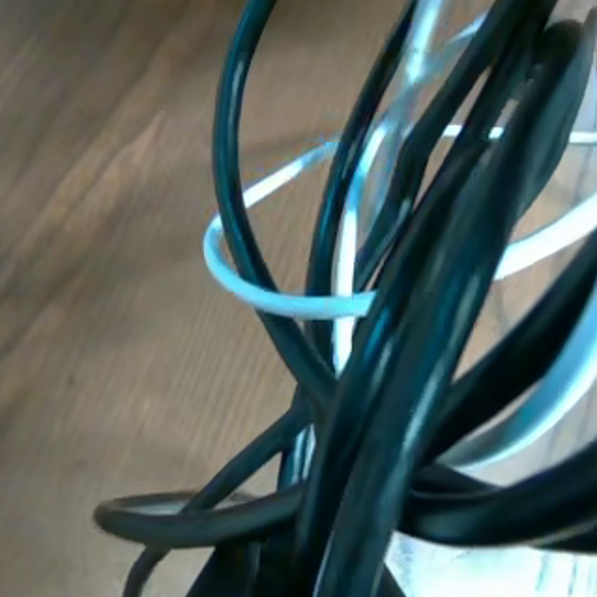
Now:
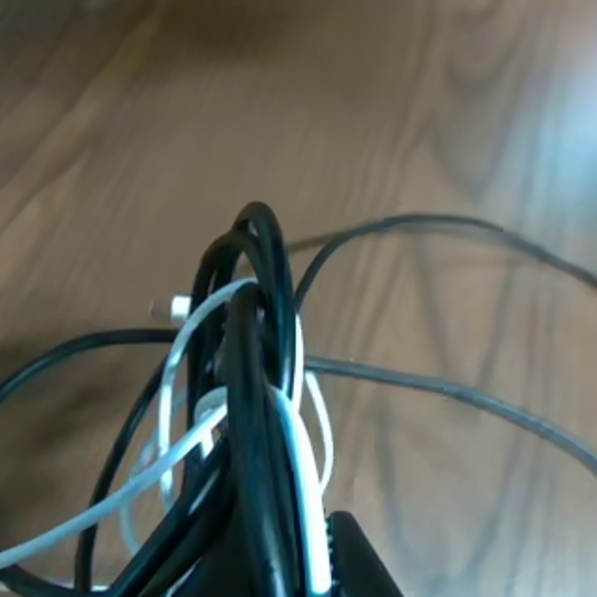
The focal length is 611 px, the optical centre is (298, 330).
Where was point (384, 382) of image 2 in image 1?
hidden
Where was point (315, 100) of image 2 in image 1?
[379, 52]
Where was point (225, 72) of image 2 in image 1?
[290, 26]
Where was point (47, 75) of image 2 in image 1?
[121, 38]
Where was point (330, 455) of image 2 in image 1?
hidden
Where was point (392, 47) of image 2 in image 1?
out of view
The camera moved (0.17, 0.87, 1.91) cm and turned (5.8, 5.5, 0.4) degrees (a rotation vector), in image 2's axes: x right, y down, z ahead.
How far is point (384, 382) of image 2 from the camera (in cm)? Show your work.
Match in image 1: hidden, so can't triangulate
Estimated depth ≈ 30.5 cm
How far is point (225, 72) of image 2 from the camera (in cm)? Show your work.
Match in image 1: (290, 26)
Lens distortion: small
Without the rotation = (290, 26) rotated by (-5.8, -5.5, -0.4) degrees = (231, 98)
Disparity in y = 98 - 72 = 26 px
Pixels from centre = 98 - 330 = -232 px
Depth = (focal length * move down - pixels from centre * move ahead) / disparity = (611 * 0.87 - (-232) * 1.91) / 26 = (531.57 - (-443.12)) / 26 = 974.69 / 26 = 37.5 cm
